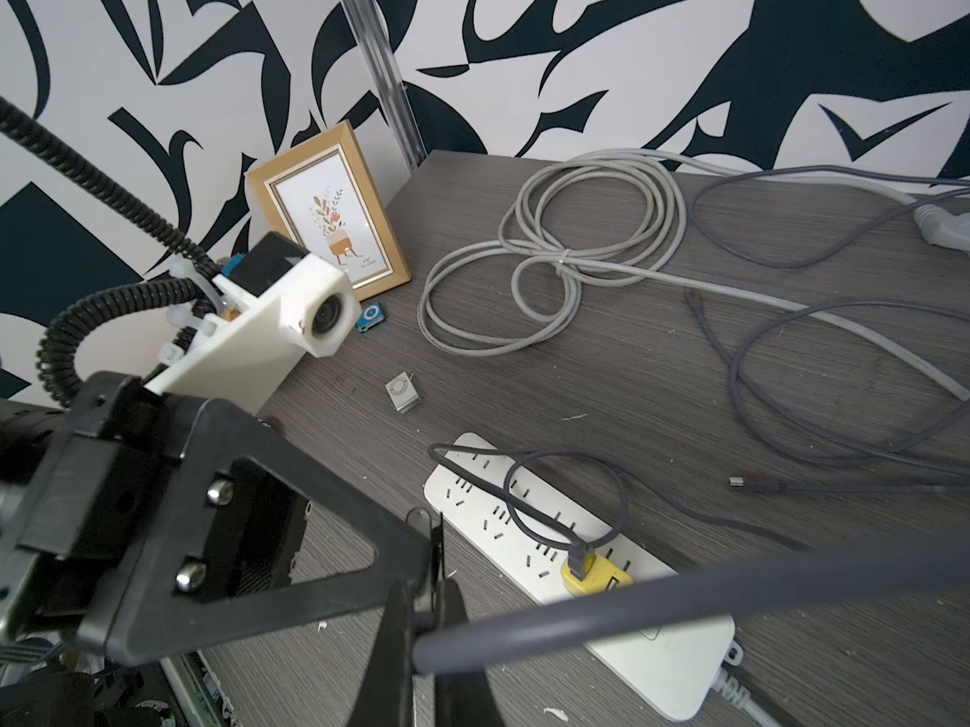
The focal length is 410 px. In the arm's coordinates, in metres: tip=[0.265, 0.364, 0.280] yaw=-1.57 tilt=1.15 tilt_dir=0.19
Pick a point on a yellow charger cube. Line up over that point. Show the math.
Yellow charger cube: pixel (601, 566)
Where the gripper would land: (430, 599)
Gap right in the image ≈ 0.037 m
Gap up in the image ≈ 0.043 m
Image right, in the arm's axes = (cos(yaw), sin(yaw)) = (cos(-1.57), sin(-1.57)) = (0.001, -1.000)
Image up, in the arm's axes = (-sin(yaw), cos(yaw)) = (1.000, 0.001)
Move = gap right * image right + gap up * image up = 0.037 * (0.001, -1.000) + 0.043 * (1.000, 0.001) = (0.043, -0.037) m
Goal = tip + move = (0.265, 0.364) + (0.043, -0.037) = (0.308, 0.327) m
Distance to move = sqrt(0.043^2 + (-0.037)^2) = 0.057 m
Lined up to begin with (within 0.02 m)? 0.057 >= 0.02, so no
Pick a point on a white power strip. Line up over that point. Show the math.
White power strip: pixel (665, 662)
Where the gripper would land: (430, 599)
Gap right in the image ≈ 0.062 m
Gap up in the image ≈ 0.000 m
Image right, in the arm's axes = (cos(yaw), sin(yaw)) = (cos(-1.57), sin(-1.57)) = (0.001, -1.000)
Image up, in the arm's axes = (-sin(yaw), cos(yaw)) = (1.000, 0.001)
Move = gap right * image right + gap up * image up = 0.062 * (0.001, -1.000) + 0.000 * (1.000, 0.001) = (0.000, -0.062) m
Goal = tip + move = (0.265, 0.364) + (0.000, -0.062) = (0.265, 0.302) m
Distance to move = sqrt(0.000^2 + (-0.062)^2) = 0.062 m
Lined up to begin with (within 0.02 m)? 0.062 >= 0.02, so no
